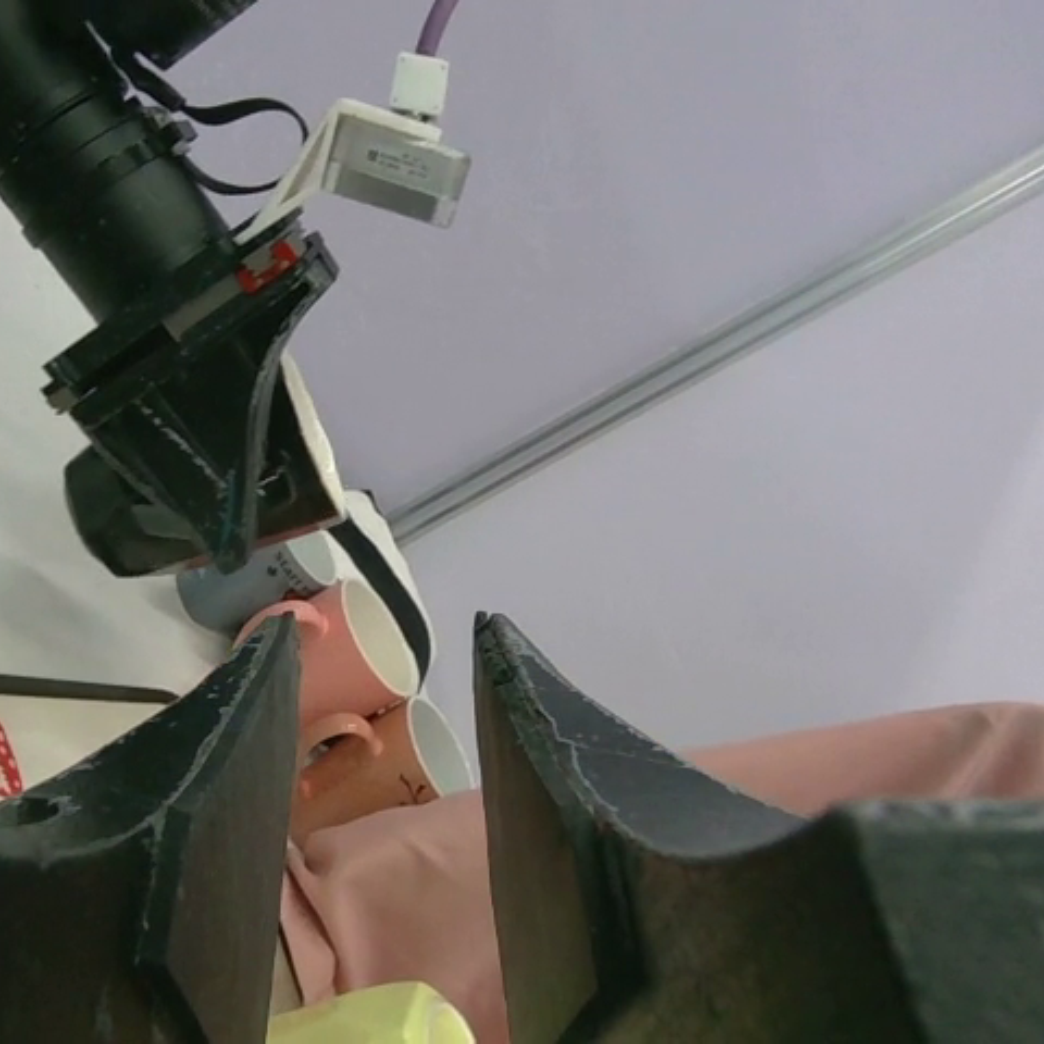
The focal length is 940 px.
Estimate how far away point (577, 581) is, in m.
0.93
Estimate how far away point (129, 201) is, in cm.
29.3
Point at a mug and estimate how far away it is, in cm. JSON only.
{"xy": [357, 675], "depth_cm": 54.3}
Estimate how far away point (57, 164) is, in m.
0.29
